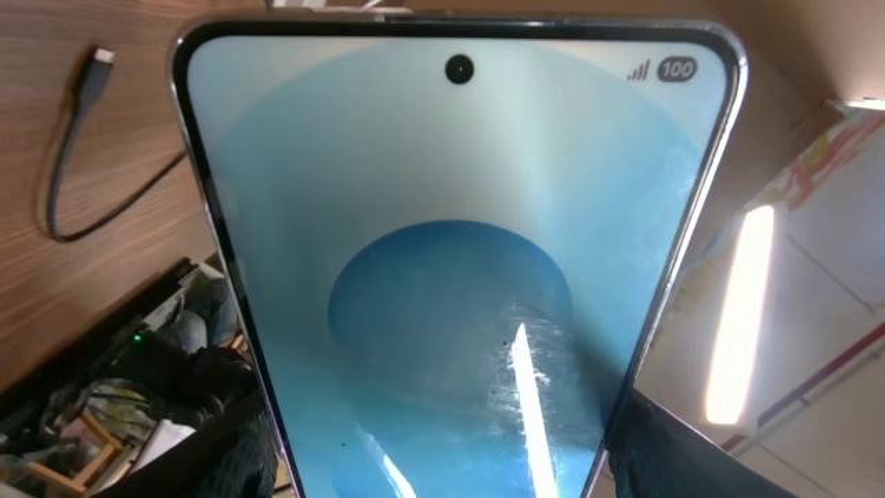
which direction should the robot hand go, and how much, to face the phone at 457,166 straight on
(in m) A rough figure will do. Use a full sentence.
Centering the claw on the phone at 457,166 means moving it 0.00 m right and 0.06 m up.
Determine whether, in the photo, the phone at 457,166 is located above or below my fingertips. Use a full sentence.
The phone at 457,166 appears above the fingertips in the photo.
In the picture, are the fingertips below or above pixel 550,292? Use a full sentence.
The fingertips appear below pixel 550,292 in the picture.
